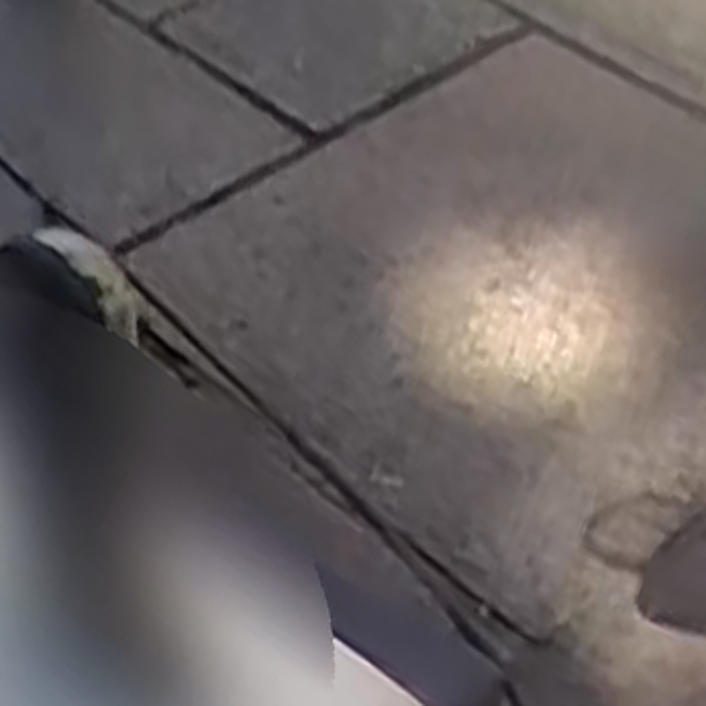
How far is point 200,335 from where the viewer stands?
93.4cm

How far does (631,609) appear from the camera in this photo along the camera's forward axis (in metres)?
0.812

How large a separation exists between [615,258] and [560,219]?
0.046m

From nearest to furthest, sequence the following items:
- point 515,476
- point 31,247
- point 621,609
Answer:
1. point 31,247
2. point 621,609
3. point 515,476

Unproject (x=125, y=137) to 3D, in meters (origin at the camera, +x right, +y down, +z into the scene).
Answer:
(-0.155, -0.147, 1.135)

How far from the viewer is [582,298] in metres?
0.974

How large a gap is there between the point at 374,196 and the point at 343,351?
131mm

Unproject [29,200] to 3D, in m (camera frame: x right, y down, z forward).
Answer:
(-0.205, -0.096, 1.060)

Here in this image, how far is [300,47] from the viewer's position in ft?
3.828

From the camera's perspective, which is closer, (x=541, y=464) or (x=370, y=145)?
(x=541, y=464)

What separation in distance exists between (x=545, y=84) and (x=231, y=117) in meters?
0.234

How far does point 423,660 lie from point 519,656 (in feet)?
0.174

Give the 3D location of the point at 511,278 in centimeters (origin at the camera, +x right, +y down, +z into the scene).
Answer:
(9.6, -4.5, 98.4)

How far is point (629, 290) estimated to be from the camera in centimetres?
97.8

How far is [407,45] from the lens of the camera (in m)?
1.193

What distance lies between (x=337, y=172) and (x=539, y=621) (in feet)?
1.263

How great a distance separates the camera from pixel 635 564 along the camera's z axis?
2.680ft

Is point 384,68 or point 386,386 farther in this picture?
point 384,68

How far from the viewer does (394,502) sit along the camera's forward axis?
2.878ft

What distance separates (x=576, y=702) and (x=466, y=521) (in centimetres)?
13.7

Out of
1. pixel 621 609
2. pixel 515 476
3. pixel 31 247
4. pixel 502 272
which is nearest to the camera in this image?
pixel 31 247

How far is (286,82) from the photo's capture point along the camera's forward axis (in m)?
1.151

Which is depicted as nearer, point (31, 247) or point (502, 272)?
point (31, 247)
